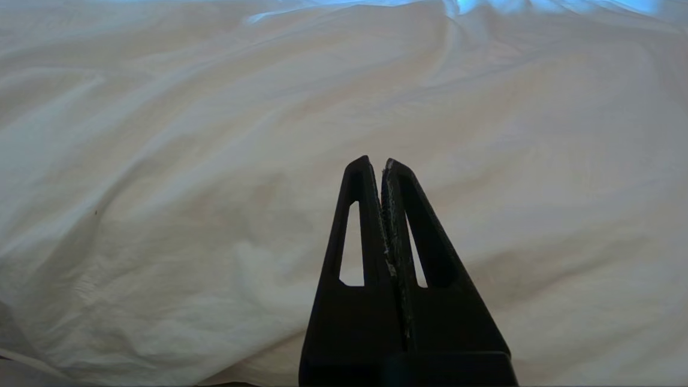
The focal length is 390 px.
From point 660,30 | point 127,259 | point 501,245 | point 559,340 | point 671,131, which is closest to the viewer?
point 559,340

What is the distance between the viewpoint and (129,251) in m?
0.293

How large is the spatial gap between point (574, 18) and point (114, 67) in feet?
1.696

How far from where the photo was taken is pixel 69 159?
0.307 metres

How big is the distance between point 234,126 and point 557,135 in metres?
0.267

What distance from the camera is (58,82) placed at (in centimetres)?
34.5

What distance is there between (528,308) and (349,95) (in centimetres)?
21.8

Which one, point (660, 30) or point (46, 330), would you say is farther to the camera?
point (660, 30)

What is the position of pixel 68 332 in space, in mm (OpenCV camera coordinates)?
(-226, 114, 322)

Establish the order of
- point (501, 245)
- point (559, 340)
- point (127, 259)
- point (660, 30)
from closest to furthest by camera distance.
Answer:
point (559, 340) < point (501, 245) < point (127, 259) < point (660, 30)

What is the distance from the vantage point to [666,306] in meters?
0.247

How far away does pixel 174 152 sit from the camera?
1.012 ft

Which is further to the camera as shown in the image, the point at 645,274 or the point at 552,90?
the point at 552,90

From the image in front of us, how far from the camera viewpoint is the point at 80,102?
0.338 metres

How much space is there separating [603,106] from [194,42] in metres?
0.407

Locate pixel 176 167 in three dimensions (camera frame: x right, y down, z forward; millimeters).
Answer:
(-129, -20, 301)

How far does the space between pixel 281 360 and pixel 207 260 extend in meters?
0.089

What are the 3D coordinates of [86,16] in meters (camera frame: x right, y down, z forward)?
(-0.273, -0.187, 0.410)

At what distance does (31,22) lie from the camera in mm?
381

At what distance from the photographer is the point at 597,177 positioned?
0.296 meters

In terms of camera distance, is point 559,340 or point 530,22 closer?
point 559,340

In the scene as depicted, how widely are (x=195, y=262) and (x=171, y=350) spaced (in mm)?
71

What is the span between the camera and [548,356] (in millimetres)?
236
